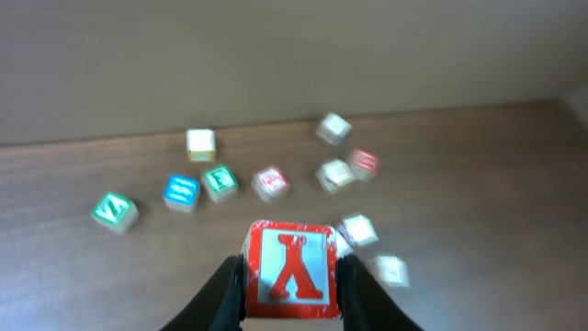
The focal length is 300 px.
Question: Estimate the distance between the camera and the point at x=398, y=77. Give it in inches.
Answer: Around 17.5 inches.

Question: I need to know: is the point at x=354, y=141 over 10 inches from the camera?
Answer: Yes.

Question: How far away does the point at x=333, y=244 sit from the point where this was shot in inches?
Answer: Around 4.0 inches.

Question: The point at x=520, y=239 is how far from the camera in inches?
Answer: Around 18.4 inches.

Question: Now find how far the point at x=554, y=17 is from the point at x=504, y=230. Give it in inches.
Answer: Around 12.5 inches.

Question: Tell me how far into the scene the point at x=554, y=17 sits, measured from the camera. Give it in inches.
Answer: Around 16.6 inches.

